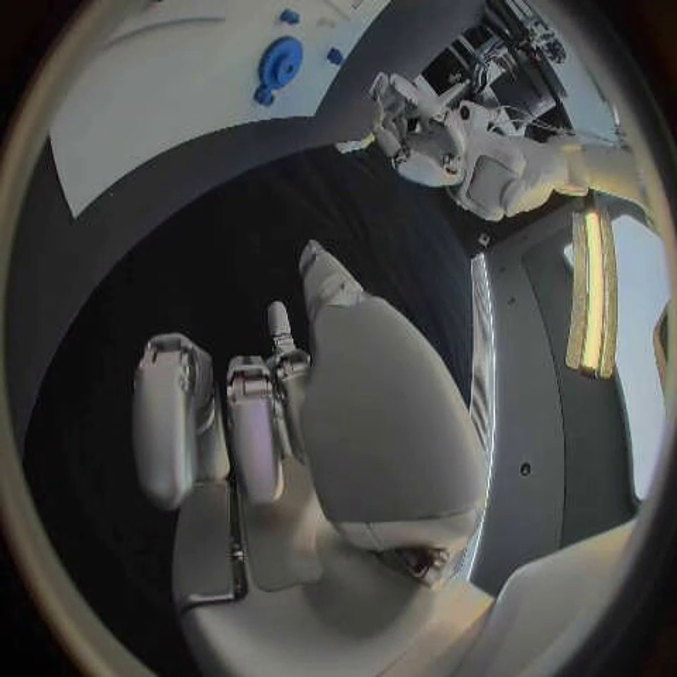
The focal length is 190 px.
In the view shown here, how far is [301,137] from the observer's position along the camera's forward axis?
31.7 cm

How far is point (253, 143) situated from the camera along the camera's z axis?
22.8 cm

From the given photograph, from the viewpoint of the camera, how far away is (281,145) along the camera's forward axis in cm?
29.3

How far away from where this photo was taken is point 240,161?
240 mm

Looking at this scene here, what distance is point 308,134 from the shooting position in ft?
1.071
